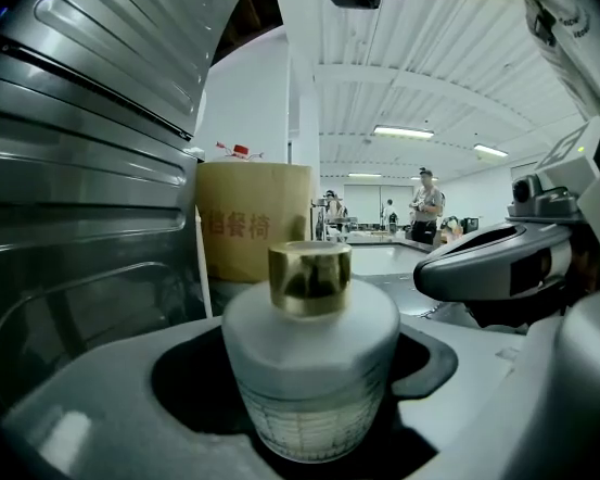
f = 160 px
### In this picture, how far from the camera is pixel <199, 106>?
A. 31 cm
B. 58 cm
A

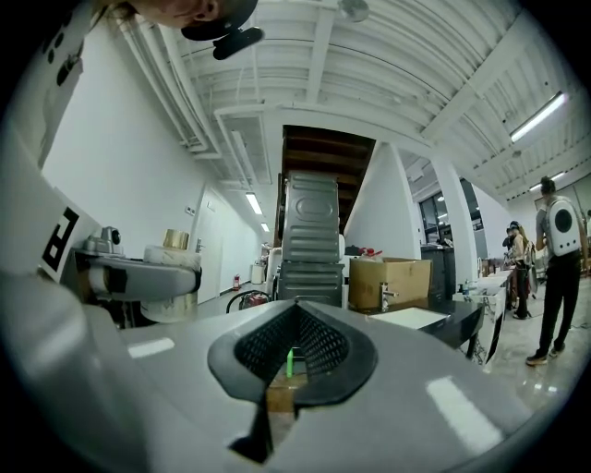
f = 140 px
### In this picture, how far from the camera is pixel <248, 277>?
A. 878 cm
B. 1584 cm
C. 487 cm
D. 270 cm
C

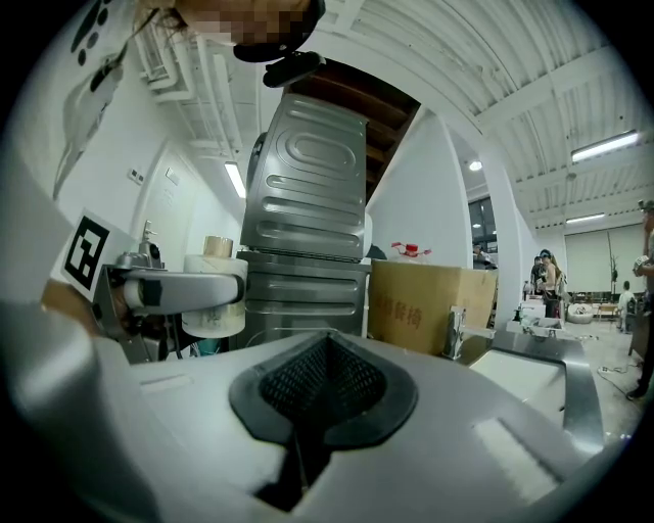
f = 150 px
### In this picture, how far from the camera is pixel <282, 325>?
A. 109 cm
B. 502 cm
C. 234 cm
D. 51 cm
D

